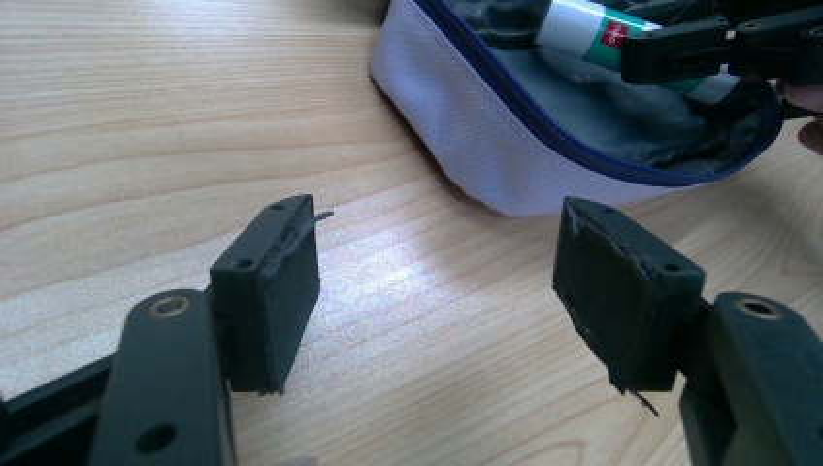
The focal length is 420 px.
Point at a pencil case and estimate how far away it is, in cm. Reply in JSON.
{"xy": [538, 131], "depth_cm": 12.4}
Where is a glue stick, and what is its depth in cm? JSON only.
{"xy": [585, 32], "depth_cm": 20.3}
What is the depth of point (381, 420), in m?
0.109
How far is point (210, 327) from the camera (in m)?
0.064
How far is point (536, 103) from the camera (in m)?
0.124
